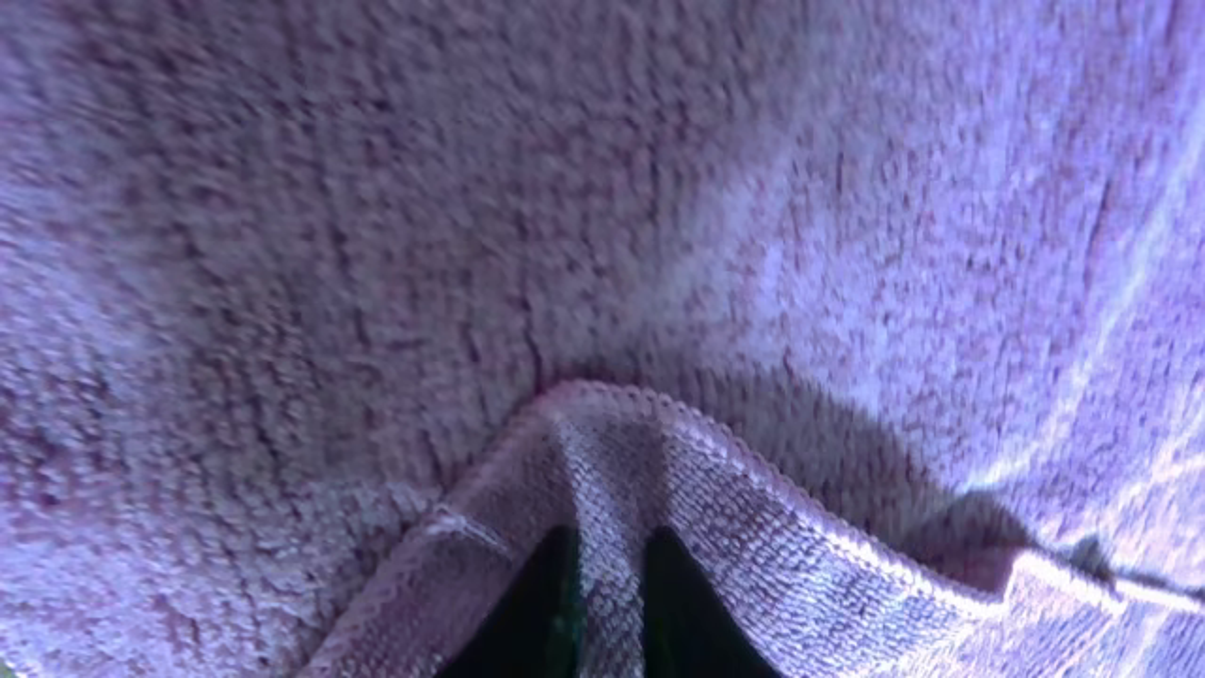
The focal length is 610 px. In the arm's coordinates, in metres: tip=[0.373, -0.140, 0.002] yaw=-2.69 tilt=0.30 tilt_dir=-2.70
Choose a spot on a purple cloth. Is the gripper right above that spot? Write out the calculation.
Purple cloth: at (818, 215)
Spot straight below the gripper: (597, 547)
Offset right in the picture ≈ 0.035 m
Offset up in the picture ≈ 0.050 m
Picture right, in the arm's axes = (cos(yaw), sin(yaw)) = (cos(-2.69), sin(-2.69)) = (-0.900, -0.436)
Picture up, in the arm's axes = (-sin(yaw), cos(yaw)) = (0.436, -0.900)
Move = offset right · picture right + offset up · picture up = 0.035 · (-0.900, -0.436) + 0.050 · (0.436, -0.900) = (-0.010, -0.060) m
Goal = tip + move = (0.373, -0.140) + (-0.010, -0.060) = (0.363, -0.200) m
Distance to move = √((-0.010)² + (-0.060)²) = 0.061 m
Lined up (within 0.02 m)? 0.061 ≥ 0.02, so no
